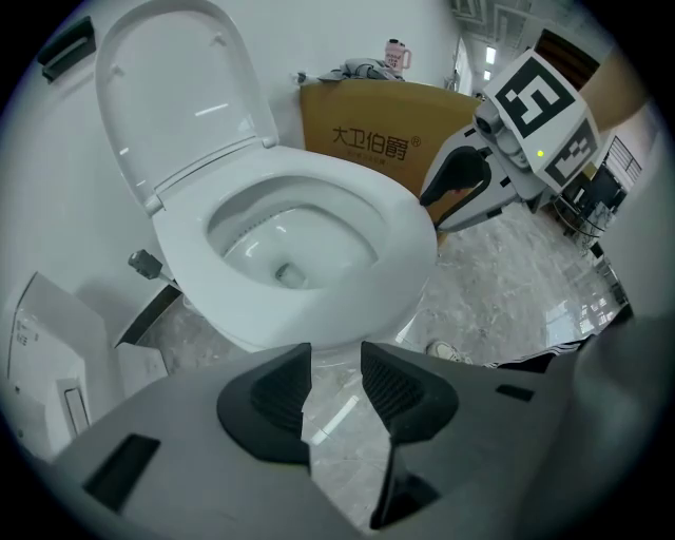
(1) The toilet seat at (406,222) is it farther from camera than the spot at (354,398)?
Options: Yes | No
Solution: No
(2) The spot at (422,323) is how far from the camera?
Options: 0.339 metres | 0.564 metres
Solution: 0.564 metres
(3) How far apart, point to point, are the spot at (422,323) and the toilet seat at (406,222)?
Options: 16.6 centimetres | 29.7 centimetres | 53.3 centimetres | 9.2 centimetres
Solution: 53.3 centimetres
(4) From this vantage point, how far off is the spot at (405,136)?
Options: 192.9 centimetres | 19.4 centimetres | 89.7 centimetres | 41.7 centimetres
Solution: 41.7 centimetres
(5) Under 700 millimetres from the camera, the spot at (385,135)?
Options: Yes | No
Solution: Yes
